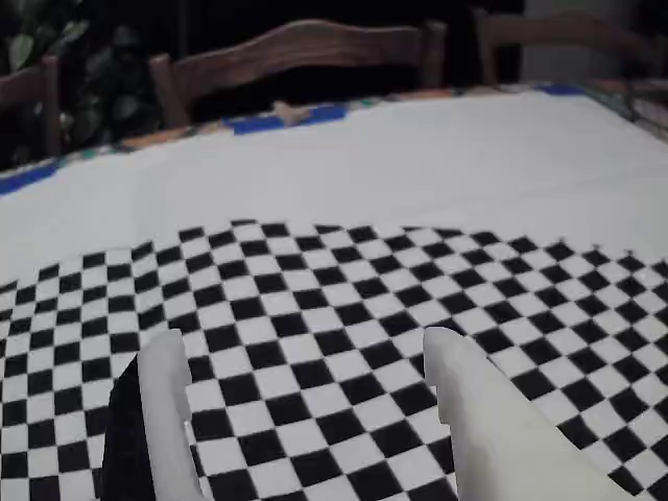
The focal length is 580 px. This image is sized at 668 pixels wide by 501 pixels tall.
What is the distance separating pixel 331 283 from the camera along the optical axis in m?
0.36

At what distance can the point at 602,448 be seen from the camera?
246 millimetres

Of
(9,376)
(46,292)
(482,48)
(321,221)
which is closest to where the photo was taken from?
(9,376)

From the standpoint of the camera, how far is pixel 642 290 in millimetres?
352

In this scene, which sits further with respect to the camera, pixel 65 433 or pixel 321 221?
pixel 321 221

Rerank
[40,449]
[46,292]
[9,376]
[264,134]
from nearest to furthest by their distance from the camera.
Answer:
1. [40,449]
2. [9,376]
3. [46,292]
4. [264,134]

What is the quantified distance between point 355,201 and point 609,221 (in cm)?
20.8

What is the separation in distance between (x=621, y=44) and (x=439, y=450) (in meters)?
0.90

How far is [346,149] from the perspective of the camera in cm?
54.7

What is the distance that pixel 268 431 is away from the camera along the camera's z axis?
26.1 cm

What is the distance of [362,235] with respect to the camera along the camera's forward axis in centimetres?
41.5

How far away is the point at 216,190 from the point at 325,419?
10.57 inches

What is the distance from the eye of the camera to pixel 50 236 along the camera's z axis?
412mm

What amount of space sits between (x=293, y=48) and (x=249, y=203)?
1.015 feet

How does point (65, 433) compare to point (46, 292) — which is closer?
point (65, 433)

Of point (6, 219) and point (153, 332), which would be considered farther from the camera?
point (6, 219)

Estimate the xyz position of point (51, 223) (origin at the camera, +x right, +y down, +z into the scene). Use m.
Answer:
(-0.287, -0.020, 0.430)

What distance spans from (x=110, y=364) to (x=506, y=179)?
0.36 metres

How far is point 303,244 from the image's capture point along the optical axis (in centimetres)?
40.1

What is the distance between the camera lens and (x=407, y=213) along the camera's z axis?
44.2 centimetres

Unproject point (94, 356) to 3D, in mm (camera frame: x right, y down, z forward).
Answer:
(-167, 65, 296)

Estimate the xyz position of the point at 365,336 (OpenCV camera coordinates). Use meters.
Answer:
(-0.006, 0.051, 0.322)

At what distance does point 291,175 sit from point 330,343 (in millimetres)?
218
